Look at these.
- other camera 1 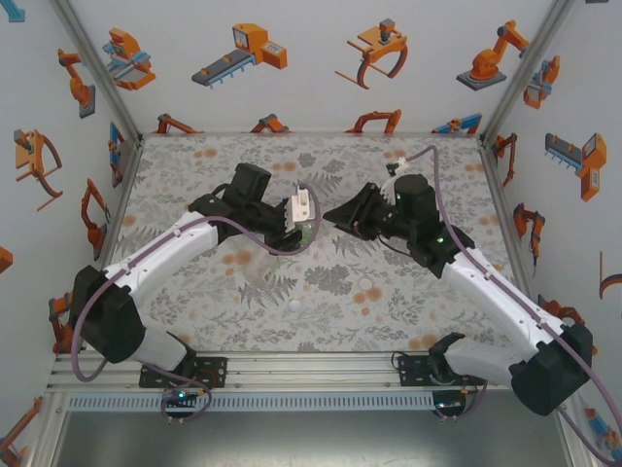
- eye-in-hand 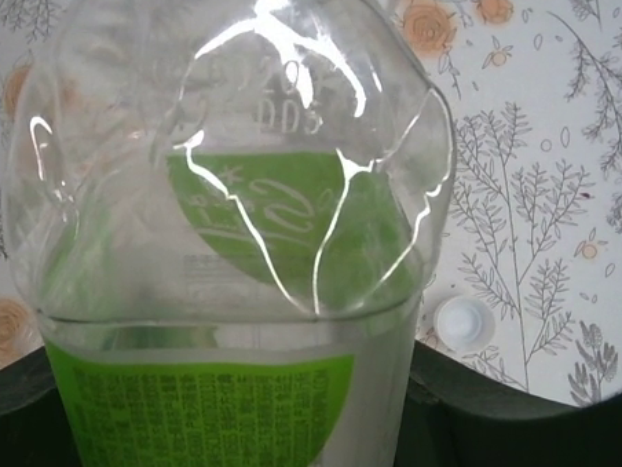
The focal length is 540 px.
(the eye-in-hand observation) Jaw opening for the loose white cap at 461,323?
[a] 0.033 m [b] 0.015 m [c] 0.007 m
[a]
